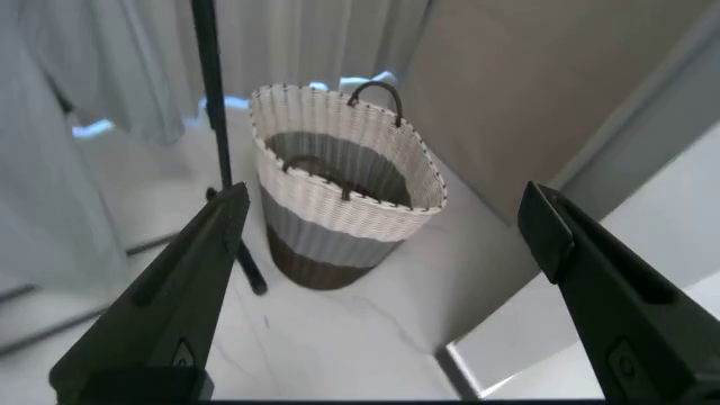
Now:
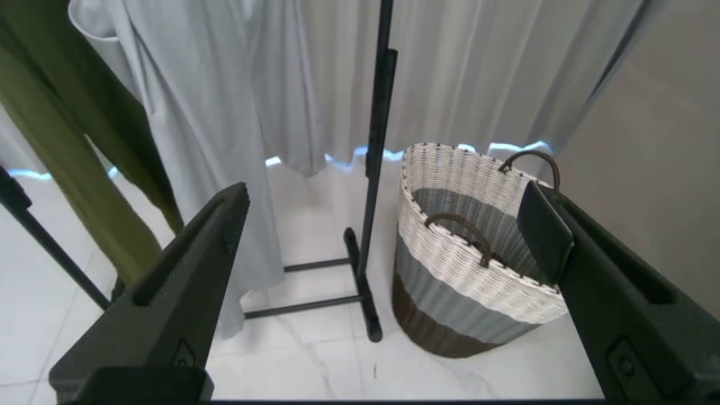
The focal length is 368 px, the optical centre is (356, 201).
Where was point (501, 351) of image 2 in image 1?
[376, 271]
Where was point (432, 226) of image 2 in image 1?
[290, 170]
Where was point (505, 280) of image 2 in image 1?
[367, 208]
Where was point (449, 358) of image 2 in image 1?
[333, 290]
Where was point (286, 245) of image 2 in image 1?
[140, 221]
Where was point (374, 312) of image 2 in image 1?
[254, 266]
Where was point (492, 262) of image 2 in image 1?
[351, 194]
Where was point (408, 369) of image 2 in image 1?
[298, 310]
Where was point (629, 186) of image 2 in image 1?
[460, 104]
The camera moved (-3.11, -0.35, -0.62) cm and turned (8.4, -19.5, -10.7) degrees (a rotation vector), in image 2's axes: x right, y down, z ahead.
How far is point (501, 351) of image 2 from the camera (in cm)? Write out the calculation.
In image 1: (376, 271)
Lens distortion: small
Without the rotation = (376, 271) rotated by (-8.4, 19.5, 10.7) degrees = (491, 352)
Shift in x = 491 - 501 = -10 px
Pixels from centre = 491 - 356 = 135 px
Depth = (focal length * move right - pixels from centre * move ahead) / shift = (368 * (-3.11) - 135 * (-0.62)) / (-10) = (-1144.48 - (-83.7)) / (-10) = -1060.78 / (-10) = 106.1 cm
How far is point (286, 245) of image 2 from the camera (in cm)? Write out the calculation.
In image 1: (140, 221)
Lens distortion: small
Without the rotation = (140, 221) rotated by (-8.4, 19.5, 10.7) degrees = (279, 245)
Shift in x = 279 - 286 = -7 px, too small to triangulate
Depth by eye ~ 126.7 cm
